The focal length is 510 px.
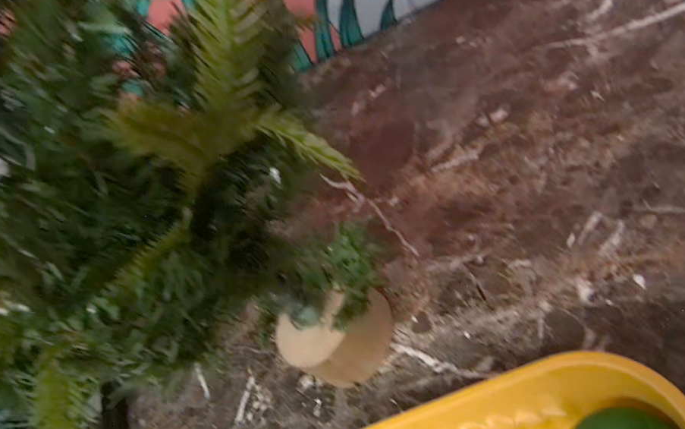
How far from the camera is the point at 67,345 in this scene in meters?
0.20

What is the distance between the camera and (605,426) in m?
0.21

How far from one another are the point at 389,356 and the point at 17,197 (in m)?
0.25

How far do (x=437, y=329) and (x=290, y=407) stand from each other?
139 mm

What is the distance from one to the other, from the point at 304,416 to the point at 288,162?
22.1 centimetres

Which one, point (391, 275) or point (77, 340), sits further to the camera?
point (391, 275)

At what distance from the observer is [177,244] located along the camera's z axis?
0.23 metres

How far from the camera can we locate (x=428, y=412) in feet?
0.85

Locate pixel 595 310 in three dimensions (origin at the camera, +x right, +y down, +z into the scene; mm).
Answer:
(151, 54, 292)

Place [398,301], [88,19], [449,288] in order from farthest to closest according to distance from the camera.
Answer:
[398,301]
[449,288]
[88,19]

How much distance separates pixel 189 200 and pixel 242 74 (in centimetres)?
6.3

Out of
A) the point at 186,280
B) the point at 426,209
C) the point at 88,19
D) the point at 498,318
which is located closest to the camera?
the point at 88,19

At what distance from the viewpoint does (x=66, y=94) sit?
19.5 centimetres

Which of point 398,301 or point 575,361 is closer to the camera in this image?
point 575,361

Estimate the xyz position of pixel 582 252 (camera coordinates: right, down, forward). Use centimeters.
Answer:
(15.2, 2.3, 31.4)

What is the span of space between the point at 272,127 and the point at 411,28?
0.37 metres

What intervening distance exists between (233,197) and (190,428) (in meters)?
0.30

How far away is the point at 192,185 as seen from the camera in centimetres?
22.8

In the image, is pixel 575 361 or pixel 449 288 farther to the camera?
pixel 449 288

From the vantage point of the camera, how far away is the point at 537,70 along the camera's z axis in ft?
1.34

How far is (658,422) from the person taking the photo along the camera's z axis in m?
0.20

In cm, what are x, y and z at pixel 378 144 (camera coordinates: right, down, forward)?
(3.6, -6.0, 49.5)

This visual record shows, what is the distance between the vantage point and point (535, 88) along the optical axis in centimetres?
40.3
